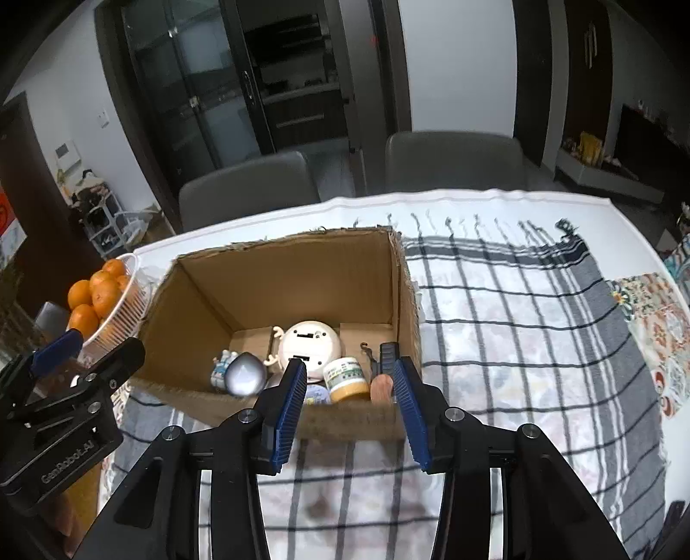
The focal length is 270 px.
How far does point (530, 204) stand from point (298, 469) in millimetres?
637

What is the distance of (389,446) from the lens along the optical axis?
23.6 centimetres

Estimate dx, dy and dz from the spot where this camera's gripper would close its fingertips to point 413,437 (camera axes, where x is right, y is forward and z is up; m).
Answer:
(0.021, -0.048, -0.013)

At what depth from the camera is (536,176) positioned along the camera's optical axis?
6.284ft

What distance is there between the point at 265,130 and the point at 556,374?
4.921ft

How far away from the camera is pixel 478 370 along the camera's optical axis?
270 mm

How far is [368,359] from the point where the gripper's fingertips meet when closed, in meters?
0.168

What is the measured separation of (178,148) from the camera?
3.811ft

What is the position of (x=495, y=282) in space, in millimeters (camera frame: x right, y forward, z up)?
(212, 344, 20)

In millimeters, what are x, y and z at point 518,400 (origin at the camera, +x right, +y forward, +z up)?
(189, 236, -116)

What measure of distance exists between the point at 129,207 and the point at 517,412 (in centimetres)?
209.9

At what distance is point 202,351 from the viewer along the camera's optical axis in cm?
27.5

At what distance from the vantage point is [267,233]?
0.503 meters

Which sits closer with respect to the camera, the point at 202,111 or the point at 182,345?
the point at 182,345

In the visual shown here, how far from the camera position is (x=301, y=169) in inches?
20.27

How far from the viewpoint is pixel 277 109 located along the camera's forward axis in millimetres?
2452

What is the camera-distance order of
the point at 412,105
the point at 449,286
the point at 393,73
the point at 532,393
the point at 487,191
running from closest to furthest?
the point at 532,393
the point at 449,286
the point at 487,191
the point at 393,73
the point at 412,105

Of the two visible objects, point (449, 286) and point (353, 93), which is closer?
point (449, 286)

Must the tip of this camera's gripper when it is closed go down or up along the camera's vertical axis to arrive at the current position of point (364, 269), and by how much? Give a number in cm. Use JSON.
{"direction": "up", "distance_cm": 6.2}

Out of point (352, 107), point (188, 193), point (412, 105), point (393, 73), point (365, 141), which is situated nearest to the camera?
point (188, 193)

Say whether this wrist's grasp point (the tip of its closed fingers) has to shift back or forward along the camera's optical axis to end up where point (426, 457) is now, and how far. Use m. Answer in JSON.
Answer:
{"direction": "back", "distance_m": 0.063}

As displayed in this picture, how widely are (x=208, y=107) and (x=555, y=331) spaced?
1651 mm

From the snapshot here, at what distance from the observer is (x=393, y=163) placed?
52.9 cm

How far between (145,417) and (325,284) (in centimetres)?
33.5

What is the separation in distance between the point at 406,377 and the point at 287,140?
339.3 centimetres

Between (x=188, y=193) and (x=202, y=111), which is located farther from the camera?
(x=202, y=111)

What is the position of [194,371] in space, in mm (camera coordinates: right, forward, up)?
(-172, 253, -84)
